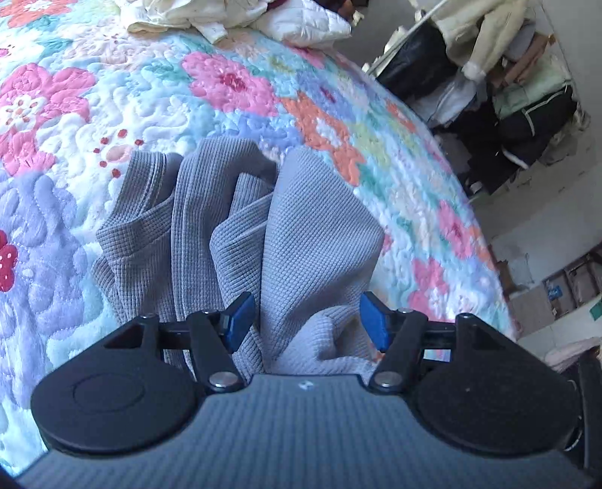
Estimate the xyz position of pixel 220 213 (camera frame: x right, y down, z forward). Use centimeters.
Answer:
(-6.2, -1.4, 20.3)

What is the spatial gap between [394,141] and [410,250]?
346 mm

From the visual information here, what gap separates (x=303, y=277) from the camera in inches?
6.93

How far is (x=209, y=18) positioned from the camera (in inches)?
14.29

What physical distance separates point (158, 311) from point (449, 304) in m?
0.449

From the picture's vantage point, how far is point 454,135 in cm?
159.0

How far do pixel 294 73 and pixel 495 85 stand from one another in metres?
1.184

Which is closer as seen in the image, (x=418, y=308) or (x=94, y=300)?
(x=94, y=300)

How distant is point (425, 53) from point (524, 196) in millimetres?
2157

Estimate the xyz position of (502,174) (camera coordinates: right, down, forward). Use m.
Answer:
(1.317, -0.383, 1.506)

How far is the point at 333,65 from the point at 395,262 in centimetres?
60.4

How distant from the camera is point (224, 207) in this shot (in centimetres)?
20.5

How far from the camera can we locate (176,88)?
0.267 metres

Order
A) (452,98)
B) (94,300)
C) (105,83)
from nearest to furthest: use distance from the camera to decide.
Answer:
1. (94,300)
2. (105,83)
3. (452,98)

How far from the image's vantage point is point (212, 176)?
200 millimetres

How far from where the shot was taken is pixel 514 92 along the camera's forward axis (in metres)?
1.078

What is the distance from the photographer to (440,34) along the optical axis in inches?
38.30

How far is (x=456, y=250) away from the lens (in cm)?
56.1

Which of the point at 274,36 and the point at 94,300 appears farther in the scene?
the point at 274,36

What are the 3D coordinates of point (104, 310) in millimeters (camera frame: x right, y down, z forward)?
(-127, 50, 140)

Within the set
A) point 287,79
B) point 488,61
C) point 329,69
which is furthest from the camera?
point 488,61

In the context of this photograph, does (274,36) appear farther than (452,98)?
No

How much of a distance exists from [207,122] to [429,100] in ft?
4.727
